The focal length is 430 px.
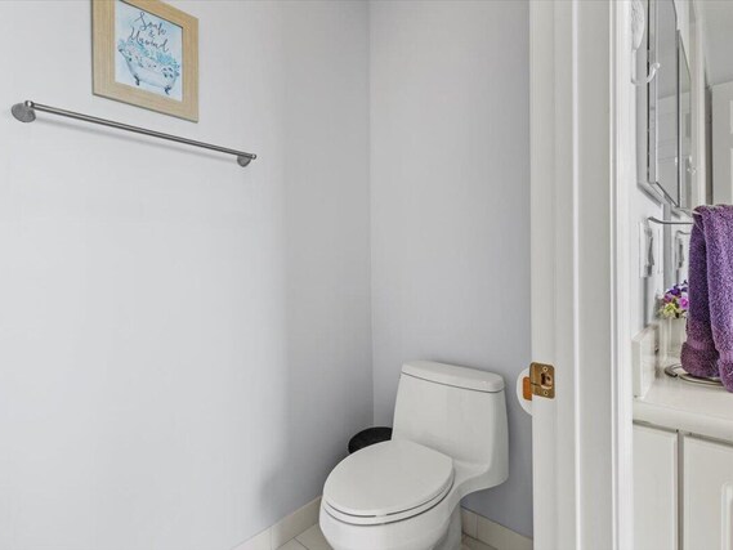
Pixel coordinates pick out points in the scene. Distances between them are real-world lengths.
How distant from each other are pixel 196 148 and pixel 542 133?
107 centimetres

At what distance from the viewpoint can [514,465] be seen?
1.55 meters

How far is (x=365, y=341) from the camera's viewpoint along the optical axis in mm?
1956

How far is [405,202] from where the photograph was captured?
184cm

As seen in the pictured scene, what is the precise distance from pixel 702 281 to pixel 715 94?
45.8 inches

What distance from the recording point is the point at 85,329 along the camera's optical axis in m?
1.16

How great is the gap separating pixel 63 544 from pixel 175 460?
311 millimetres

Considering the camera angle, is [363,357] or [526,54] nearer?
[526,54]

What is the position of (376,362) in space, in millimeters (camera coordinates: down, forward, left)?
(402, 1971, -48)

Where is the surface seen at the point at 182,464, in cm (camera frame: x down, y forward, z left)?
(59, 135, 57)

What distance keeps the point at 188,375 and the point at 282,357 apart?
13.9 inches

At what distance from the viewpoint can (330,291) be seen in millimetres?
1795

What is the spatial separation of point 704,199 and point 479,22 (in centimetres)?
114

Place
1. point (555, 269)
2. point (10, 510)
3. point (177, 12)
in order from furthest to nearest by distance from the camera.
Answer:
point (177, 12), point (10, 510), point (555, 269)

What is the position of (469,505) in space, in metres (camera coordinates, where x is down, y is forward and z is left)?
(0.91, 1.68, -0.41)

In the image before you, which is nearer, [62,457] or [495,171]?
[62,457]

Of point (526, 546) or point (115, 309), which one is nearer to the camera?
point (115, 309)

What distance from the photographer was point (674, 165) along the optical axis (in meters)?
1.35

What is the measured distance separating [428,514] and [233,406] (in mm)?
716

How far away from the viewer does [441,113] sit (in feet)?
5.61

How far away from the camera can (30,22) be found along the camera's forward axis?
3.47 ft

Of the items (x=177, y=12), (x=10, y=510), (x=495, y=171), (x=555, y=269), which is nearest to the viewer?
(x=555, y=269)

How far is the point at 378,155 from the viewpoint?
76.1 inches
